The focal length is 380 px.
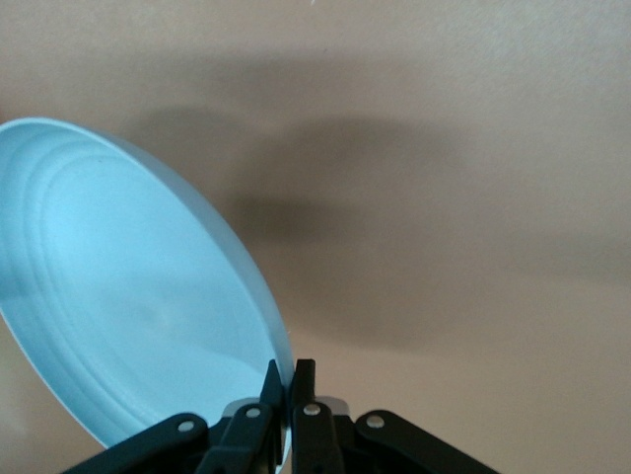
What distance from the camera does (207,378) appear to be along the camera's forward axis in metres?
0.198

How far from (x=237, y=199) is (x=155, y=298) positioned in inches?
5.74

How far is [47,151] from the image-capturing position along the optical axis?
16.4cm

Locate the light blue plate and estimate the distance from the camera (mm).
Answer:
(128,296), 197 mm

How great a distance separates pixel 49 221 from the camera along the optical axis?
0.189 metres

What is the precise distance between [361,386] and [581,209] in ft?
0.820

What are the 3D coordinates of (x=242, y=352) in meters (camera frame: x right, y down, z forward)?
(-0.036, 0.054, 0.181)

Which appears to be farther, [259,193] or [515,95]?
[259,193]

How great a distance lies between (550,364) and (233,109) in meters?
0.342

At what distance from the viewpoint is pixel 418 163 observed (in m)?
0.280

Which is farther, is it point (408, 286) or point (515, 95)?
point (408, 286)

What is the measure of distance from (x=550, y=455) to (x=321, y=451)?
0.402 m

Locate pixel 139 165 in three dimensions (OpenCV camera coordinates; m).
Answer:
(-0.063, -0.026, 0.135)

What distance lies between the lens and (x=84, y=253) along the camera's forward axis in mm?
193

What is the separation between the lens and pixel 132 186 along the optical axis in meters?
0.162

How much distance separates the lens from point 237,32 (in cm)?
26.6

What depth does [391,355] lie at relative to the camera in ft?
1.178

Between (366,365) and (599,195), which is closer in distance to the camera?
(599,195)
